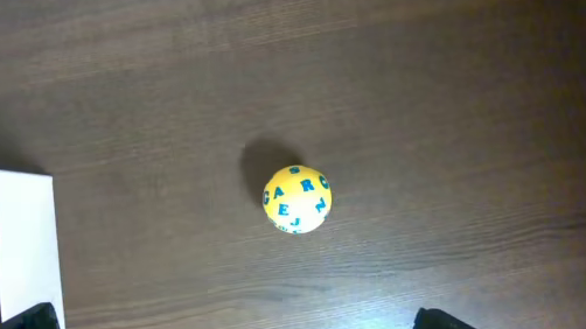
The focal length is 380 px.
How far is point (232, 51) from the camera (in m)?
0.41
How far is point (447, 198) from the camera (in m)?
0.41
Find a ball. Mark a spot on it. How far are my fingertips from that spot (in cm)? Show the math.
Where the fingertips would meet: at (240, 325), depth ≈ 9.5 cm
Ball: at (298, 188), depth ≈ 34.5 cm
Ahead = object depth - fingertip depth = 34.5 - 9.5 = 25.0 cm
Right of the fingertips ≈ 5.2 cm
Down from the fingertips ≈ -3.3 cm
Total distance = √(ahead² + right² + down²) = √(25.0² + 5.2² + (-3.3)²) = 25.7 cm
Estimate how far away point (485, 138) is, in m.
0.42
